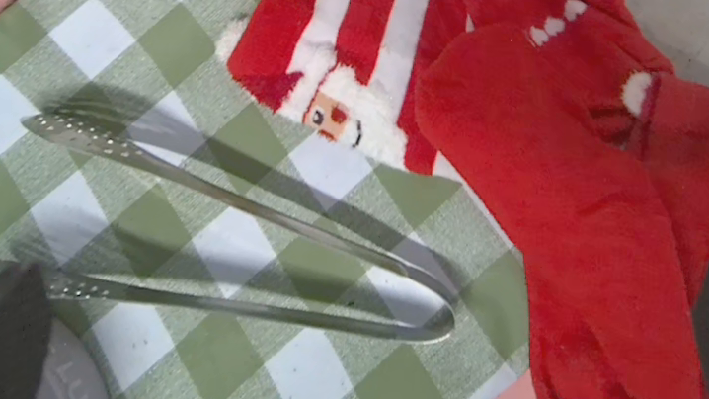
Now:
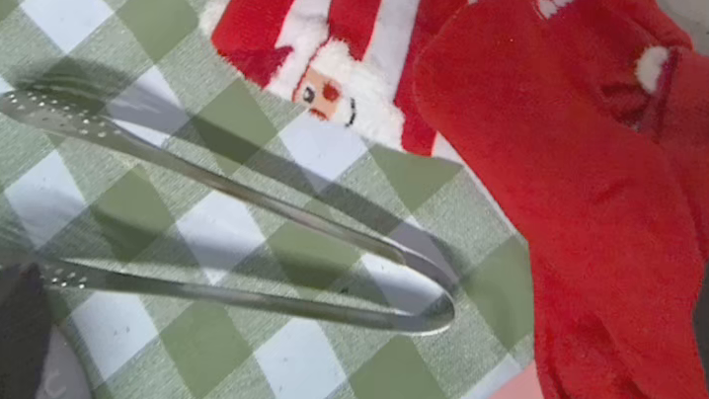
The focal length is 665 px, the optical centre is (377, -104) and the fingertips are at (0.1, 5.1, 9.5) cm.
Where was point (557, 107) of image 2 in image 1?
[549, 128]
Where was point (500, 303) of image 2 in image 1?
[496, 315]
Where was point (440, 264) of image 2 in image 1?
[441, 277]
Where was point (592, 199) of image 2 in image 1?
[582, 214]
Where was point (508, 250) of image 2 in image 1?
[504, 264]
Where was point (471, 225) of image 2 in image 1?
[470, 240]
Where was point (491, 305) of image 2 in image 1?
[488, 317]
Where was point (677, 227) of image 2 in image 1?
[660, 240]
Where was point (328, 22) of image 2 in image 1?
[336, 49]
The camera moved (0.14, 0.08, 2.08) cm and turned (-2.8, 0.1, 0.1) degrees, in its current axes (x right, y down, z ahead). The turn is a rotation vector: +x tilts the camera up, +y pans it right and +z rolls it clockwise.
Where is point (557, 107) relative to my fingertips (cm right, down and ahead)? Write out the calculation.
In image 1: (549, 128)
Lens distortion: small, but non-square pixels can throw off triangulation
Depth by eye ~ 20.0 cm
Right of the camera ~ 5.4 cm
Down from the camera ~ 5.9 cm
From the fingertips = (right, down, depth) - fingertips = (5.4, 5.9, 20.0) - (0.1, 5.1, 9.5) = (5.3, 0.8, 10.5) cm
Between the fingers? no
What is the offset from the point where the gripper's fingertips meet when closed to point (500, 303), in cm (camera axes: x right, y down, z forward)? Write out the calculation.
In image 1: (496, 315)
Lens distortion: small
With the camera's turn undone = (496, 315) rotated by (2.8, -0.1, -0.1) degrees = (492, 271)
Shift in y = 271 - 303 = -32 px
Pixels from centre = 271 - (-104) = 375 px
Depth = (focal length * move down - pixels from centre * move ahead) / shift = (665 * 0.08 - 375 * 2.08) / (-32) = (53.2 - 780) / (-32) = -726.8 / (-32) = 22.7 cm
Right of the camera ~ 4.2 cm
Down from the camera ~ 12.9 cm
From the fingertips = (right, down, depth) - fingertips = (4.2, 12.9, 22.7) - (0.1, 5.1, 9.5) = (4.1, 7.8, 13.2) cm
Between the fingers? no
